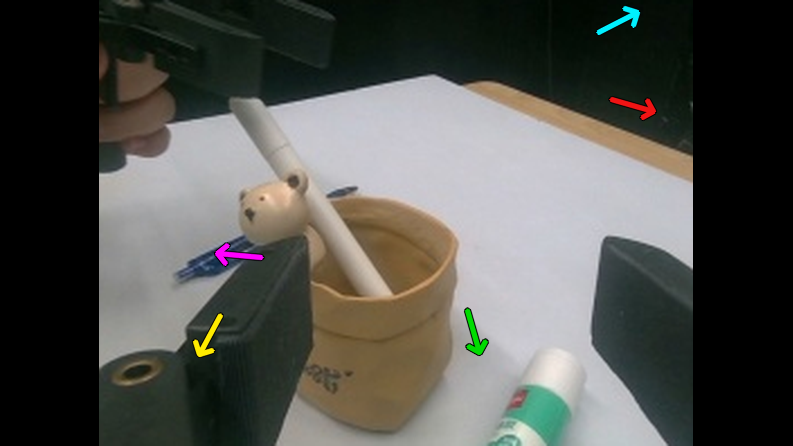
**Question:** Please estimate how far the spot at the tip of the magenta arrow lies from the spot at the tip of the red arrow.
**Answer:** ~155cm

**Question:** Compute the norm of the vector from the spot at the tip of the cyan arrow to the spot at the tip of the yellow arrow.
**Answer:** ~161cm

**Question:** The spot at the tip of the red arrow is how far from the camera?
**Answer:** ~151cm

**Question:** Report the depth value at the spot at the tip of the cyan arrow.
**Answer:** ~137cm

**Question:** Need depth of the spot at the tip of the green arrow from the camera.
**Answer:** ~25cm

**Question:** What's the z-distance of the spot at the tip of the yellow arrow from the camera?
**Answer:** ~7cm

